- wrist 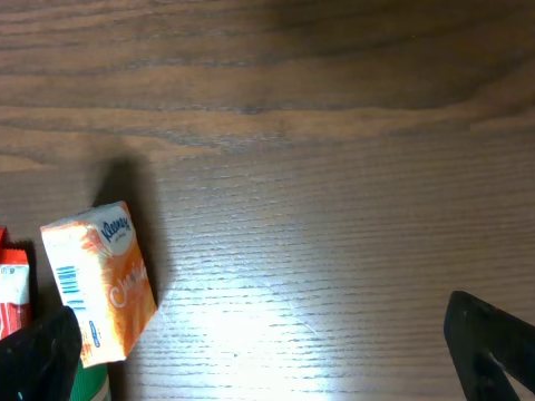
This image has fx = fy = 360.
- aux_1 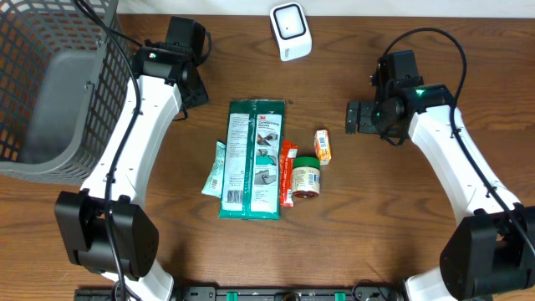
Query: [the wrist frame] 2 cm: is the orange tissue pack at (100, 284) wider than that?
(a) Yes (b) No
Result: a
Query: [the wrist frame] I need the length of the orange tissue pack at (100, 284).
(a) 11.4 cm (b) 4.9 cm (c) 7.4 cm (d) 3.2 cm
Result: c
